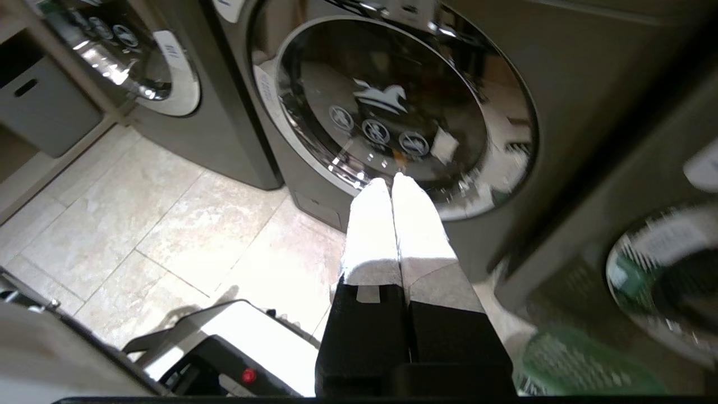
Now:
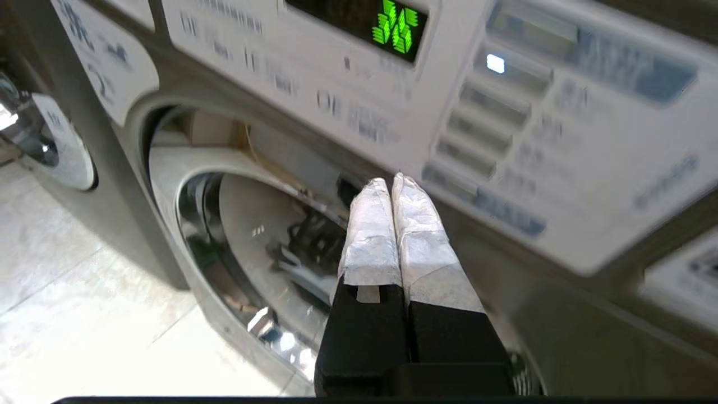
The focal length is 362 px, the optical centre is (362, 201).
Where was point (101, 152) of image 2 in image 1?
[207, 65]
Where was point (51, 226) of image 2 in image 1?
[161, 164]
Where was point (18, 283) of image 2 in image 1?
[154, 206]
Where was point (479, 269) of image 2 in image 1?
[469, 12]
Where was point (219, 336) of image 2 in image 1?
[307, 215]
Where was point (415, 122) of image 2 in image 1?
out of view
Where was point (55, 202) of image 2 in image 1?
[157, 147]
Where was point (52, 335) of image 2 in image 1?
[190, 235]
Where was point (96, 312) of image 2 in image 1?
[214, 216]
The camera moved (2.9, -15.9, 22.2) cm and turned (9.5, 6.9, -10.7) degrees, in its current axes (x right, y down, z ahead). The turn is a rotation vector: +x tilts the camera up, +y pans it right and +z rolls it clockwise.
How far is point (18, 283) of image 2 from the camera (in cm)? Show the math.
In image 1: (154, 206)
Lens distortion: too large to triangulate
Depth ≈ 97.2 cm
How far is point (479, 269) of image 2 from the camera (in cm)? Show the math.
In image 1: (469, 12)
Lens distortion: small
Corrected for the turn = (469, 12) rotated by (-9.5, -6.9, 10.7) degrees = (443, 104)
Shift in y = 104 − 269 = -165 px
Pixels from centre = 104 − 201 = -97 px
Depth = (focal length × move down − pixels from centre × move ahead) ÷ shift = (362 × (-15.9) − (-97) × 22.2) ÷ (-165) = (-5755.8 − (-2153.4)) ÷ (-165) = -3602.4 ÷ (-165) = 21.8 cm
